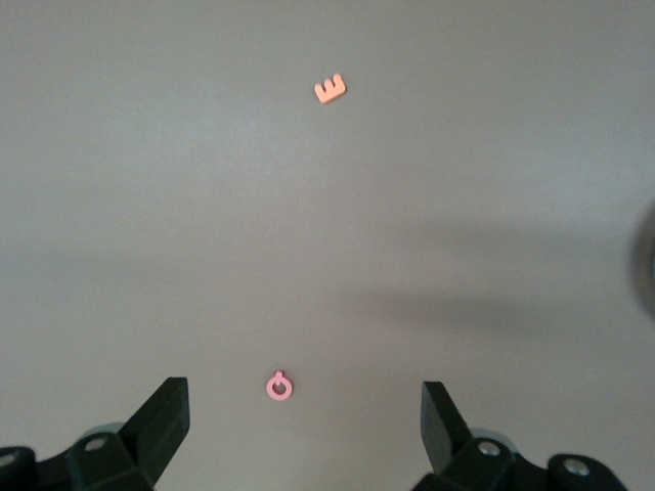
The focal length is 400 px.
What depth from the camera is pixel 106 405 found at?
0.54 m

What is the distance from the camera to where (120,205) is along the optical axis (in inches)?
19.24

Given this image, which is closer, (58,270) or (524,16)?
(524,16)

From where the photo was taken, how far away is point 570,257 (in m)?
0.46

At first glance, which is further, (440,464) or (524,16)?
(524,16)

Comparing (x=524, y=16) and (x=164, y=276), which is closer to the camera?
(x=524, y=16)

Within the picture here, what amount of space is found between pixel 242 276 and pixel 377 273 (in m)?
0.17

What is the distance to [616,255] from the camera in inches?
18.07

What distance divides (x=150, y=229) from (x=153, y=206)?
3.0 centimetres

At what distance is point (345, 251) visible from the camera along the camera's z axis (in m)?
0.48

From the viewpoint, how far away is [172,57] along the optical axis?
45.6 centimetres

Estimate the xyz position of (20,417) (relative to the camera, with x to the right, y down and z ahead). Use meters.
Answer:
(-0.431, 0.234, 0.548)

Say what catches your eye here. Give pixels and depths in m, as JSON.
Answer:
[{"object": "pink letter", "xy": [278, 387], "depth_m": 0.511}]

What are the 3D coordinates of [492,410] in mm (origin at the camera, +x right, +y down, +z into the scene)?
(205, 204, 499)

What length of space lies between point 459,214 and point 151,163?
0.37 metres

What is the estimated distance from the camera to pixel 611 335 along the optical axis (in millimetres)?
474

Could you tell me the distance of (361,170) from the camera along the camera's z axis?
18.22 inches

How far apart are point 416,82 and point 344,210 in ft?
0.54
